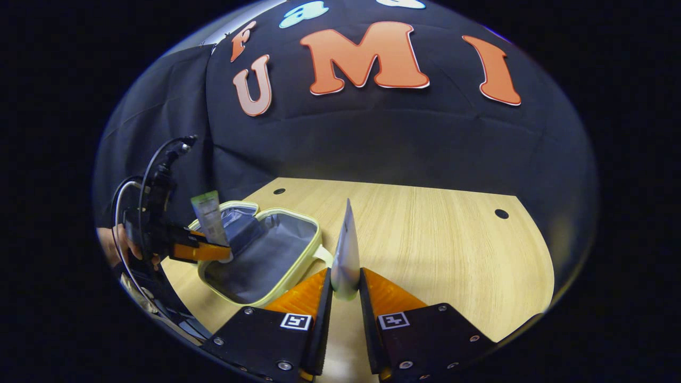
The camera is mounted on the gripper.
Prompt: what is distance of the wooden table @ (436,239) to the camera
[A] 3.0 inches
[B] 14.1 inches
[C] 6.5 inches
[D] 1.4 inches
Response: [B] 14.1 inches

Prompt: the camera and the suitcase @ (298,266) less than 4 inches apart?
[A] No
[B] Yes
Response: [A] No

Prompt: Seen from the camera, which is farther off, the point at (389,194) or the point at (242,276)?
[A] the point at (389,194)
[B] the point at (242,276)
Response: [A] the point at (389,194)

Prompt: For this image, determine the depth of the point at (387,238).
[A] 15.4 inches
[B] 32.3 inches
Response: [A] 15.4 inches

